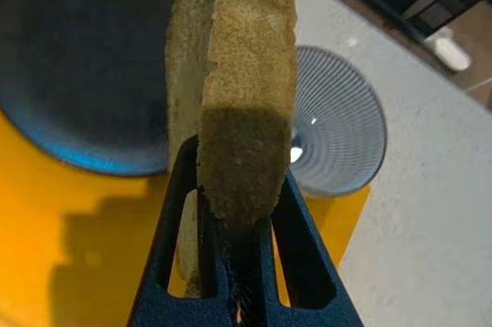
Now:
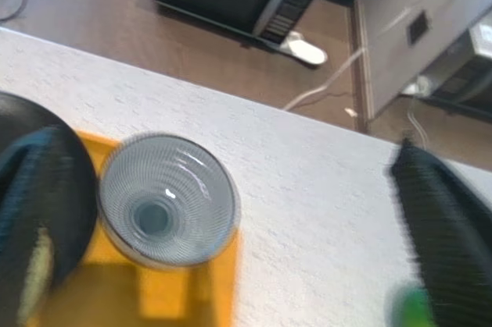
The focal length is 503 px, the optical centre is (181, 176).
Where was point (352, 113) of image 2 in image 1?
hidden
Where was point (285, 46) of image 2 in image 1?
[430, 40]
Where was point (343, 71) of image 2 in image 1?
[481, 87]
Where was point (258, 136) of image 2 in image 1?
[416, 100]
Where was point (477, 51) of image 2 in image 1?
out of view
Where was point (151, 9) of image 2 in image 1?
out of view
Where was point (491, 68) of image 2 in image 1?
out of view
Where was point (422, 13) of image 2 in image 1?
out of view
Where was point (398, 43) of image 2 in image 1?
out of view
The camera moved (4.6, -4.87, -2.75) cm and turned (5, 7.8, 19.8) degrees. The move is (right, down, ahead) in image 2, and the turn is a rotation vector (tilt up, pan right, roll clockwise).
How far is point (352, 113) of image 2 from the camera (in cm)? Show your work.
Same point in image 1: hidden, so can't triangulate
Estimated depth ≈ 179.5 cm
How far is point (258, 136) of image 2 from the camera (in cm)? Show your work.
Same point in image 1: (416, 100)
Lens distortion: small
With the camera's turn undone = (416, 100) rotated by (-5, -7.8, -19.8) degrees = (306, 87)
Parallax in y = 87 - 136 = -49 px
Pixels from centre = 87 - 176 = -89 px
Depth = (focal length × move down - pixels from centre × move ahead) / parallax = (503 × (-4.87) - (-89) × (-2.75)) / (-49) = (-2449.61 - 244.75) / (-49) = -2694.36 / (-49) = 55.0 cm
